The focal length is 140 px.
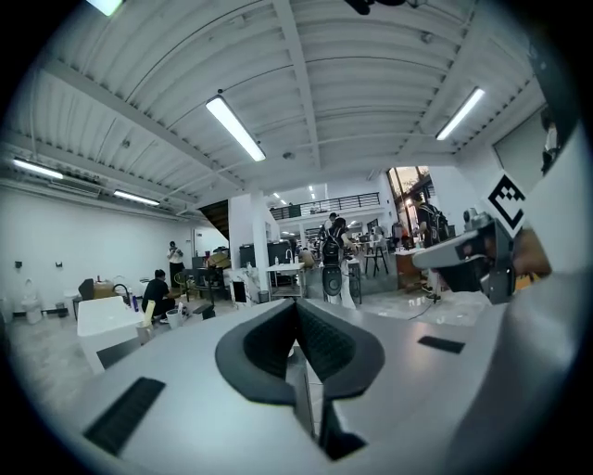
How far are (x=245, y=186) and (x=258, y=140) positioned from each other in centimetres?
142.9

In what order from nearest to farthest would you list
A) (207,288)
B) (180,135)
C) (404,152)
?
1. (180,135)
2. (404,152)
3. (207,288)

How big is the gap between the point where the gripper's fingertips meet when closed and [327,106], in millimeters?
2172

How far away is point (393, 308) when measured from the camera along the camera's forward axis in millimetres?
1747

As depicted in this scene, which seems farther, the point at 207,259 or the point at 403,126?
the point at 207,259

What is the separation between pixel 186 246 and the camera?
416.1 centimetres

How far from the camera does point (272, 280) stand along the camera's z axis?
309.1cm

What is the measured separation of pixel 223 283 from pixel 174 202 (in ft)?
9.157

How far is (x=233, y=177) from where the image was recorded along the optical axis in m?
2.850

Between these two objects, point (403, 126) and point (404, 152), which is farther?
point (404, 152)

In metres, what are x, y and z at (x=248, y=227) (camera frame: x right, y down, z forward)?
(-1.287, -0.179, 3.833)

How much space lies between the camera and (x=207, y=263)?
10.315 feet

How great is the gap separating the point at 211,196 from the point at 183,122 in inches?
88.88

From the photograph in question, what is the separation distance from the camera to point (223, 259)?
340.0 cm

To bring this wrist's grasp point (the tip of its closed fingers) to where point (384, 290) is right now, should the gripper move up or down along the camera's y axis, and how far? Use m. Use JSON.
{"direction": "down", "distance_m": 1.111}

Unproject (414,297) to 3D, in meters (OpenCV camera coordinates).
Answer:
(2.084, 1.099, 1.860)

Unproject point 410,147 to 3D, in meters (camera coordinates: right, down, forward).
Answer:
(2.425, -1.814, 2.124)

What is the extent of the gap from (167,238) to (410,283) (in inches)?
249.28

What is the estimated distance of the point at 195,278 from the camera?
10.667ft

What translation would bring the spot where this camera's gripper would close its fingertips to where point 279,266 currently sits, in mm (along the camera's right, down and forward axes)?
(-313, 608, 2664)

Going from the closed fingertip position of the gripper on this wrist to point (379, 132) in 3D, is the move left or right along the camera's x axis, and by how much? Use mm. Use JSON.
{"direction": "right", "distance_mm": 1427}

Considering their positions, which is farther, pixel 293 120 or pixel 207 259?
pixel 207 259

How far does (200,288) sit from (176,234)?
7.300ft

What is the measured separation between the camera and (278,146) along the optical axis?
213.0 centimetres

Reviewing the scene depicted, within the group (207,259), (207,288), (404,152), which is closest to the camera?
(404,152)

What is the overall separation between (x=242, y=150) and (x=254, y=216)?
1410mm

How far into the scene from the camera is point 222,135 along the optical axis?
1.680 m
